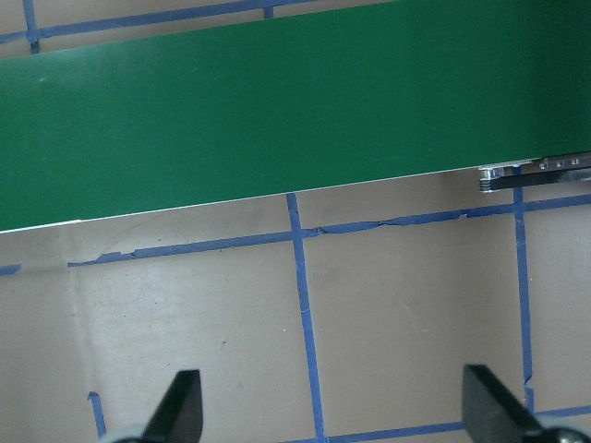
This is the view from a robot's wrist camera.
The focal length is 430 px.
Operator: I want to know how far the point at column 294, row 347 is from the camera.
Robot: About 47.5 cm
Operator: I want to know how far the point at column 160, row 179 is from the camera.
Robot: About 37.9 cm
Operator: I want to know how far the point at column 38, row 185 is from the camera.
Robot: About 38.1 cm
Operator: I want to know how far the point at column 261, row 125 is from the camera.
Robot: About 37.4 cm
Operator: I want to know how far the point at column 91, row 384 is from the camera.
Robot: About 48.1 cm
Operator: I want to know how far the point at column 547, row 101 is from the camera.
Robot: About 37.1 cm
